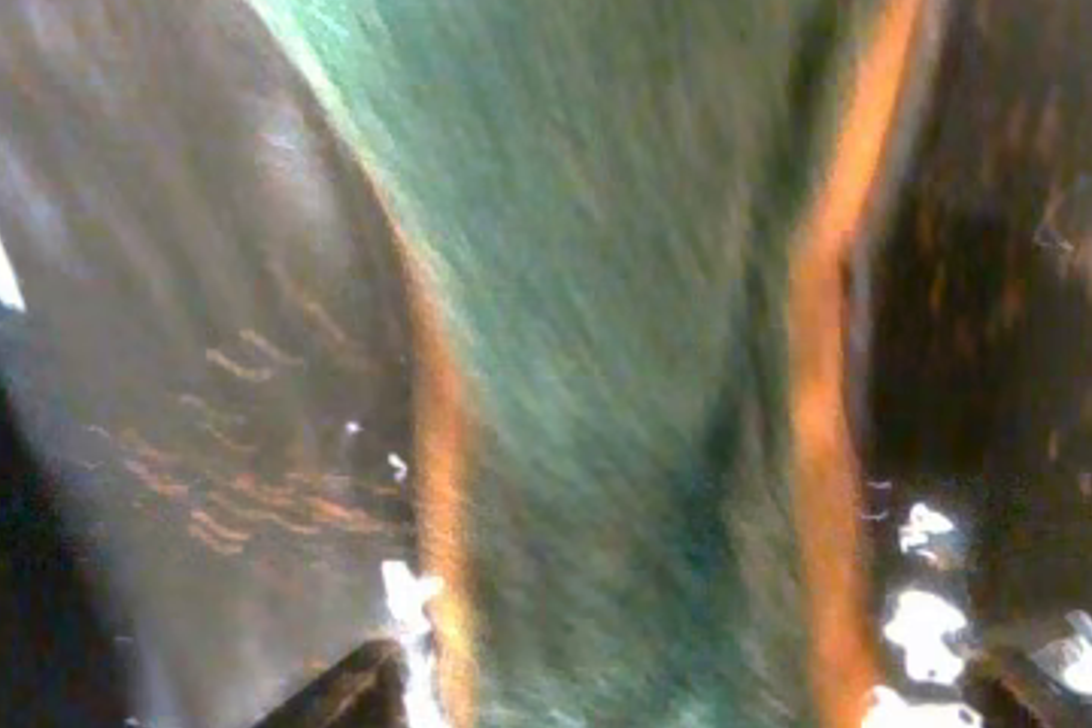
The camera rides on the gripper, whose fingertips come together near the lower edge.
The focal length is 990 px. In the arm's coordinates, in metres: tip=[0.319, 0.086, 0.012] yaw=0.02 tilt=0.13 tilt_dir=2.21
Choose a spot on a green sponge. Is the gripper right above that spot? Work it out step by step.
Green sponge: pixel (629, 401)
Where the gripper would land: (692, 609)
Gap right in the picture ~ -0.007 m
Gap up in the picture ~ 0.024 m
Picture right, in the arm's axes = (cos(yaw), sin(yaw)) = (cos(0.02), sin(0.02)) = (1.000, 0.020)
Picture up, in the arm's axes = (-sin(yaw), cos(yaw)) = (-0.020, 1.000)
Move = gap right * picture right + gap up * picture up = -0.007 * (1.000, 0.020) + 0.024 * (-0.020, 1.000) = (-0.007, 0.024) m
Goal = tip + move = (0.319, 0.086) + (-0.007, 0.024) = (0.312, 0.110) m
Distance to move = sqrt((-0.007)**2 + 0.024**2) = 0.025 m
Lined up (within 0.02 m)? 0.025 >= 0.02, so no
